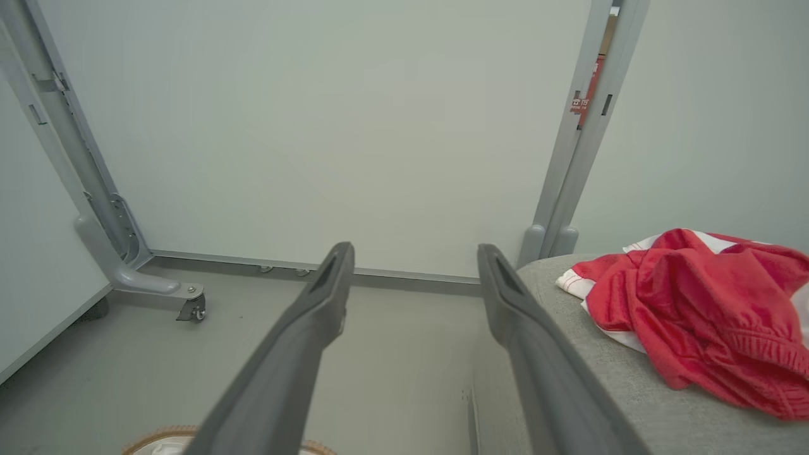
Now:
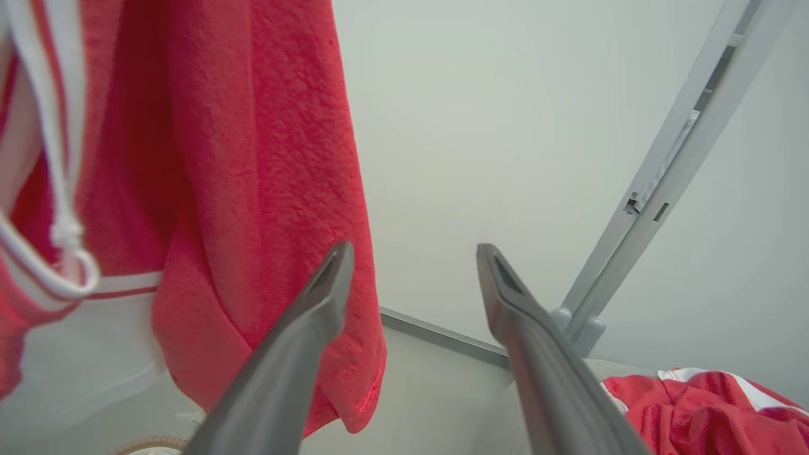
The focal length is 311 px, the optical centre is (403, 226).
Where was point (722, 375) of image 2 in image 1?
[680, 232]
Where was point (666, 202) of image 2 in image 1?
[609, 94]
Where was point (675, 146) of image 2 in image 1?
[605, 34]
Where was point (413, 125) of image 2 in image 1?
[344, 73]
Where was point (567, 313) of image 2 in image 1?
[540, 229]
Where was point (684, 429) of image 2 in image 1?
[648, 284]
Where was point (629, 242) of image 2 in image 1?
[582, 143]
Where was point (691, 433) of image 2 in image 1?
[654, 284]
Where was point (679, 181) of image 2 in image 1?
[617, 70]
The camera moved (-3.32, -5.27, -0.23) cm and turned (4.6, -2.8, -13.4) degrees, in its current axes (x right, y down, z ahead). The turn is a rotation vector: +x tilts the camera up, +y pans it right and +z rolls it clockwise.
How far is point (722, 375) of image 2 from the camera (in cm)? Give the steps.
Match in image 1: (680, 232)
Lens distortion: too large to triangulate
Depth ~ 29.1 cm
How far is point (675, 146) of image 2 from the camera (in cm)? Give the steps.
Match in image 1: (605, 34)
Lens distortion: too large to triangulate
Depth ~ 48.4 cm
